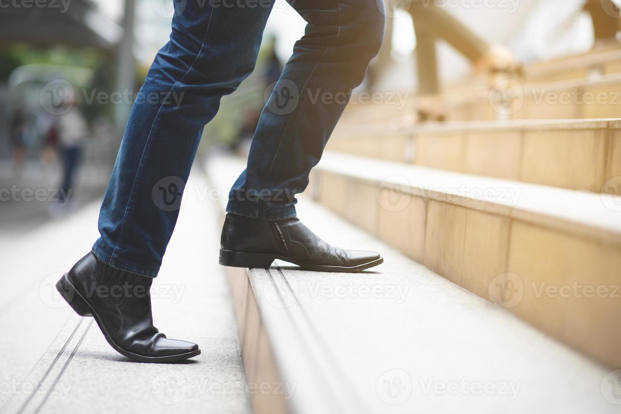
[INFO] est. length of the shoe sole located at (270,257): 30 centimeters
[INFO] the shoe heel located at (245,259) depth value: 147 centimeters
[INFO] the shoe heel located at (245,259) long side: 10 centimeters
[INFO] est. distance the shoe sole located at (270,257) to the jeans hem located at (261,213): 9 centimeters
